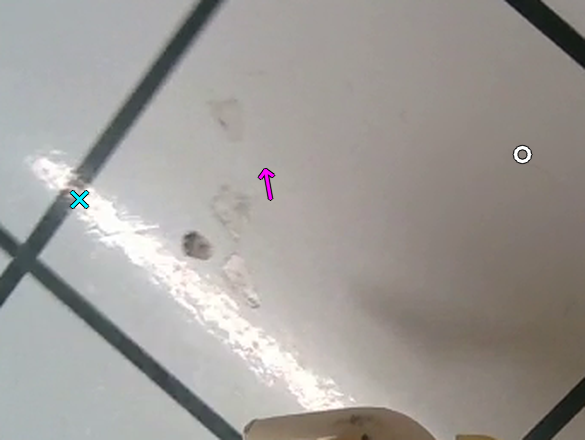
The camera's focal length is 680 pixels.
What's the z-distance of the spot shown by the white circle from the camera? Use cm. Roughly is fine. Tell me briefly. 12 cm from the camera.
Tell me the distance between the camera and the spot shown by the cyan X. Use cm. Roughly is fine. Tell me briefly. Close to 14 cm.
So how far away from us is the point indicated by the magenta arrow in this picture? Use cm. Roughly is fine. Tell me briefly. It's 13 cm away.
